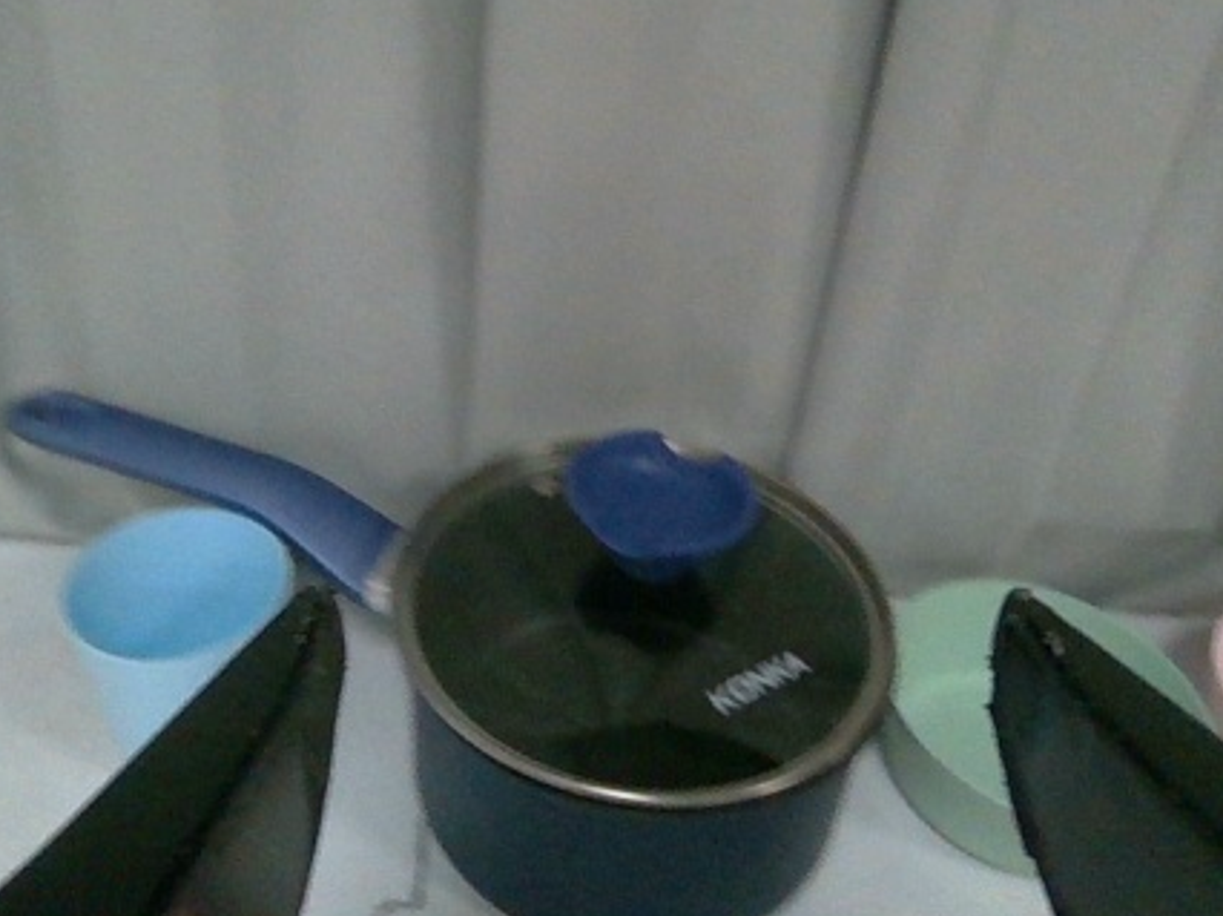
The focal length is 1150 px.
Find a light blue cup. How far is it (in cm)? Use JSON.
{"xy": [173, 590], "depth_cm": 42.7}
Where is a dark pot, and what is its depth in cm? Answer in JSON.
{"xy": [696, 598], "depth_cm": 38.4}
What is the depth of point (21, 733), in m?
0.44
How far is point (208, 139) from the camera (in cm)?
38.0
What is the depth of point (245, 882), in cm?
7.8
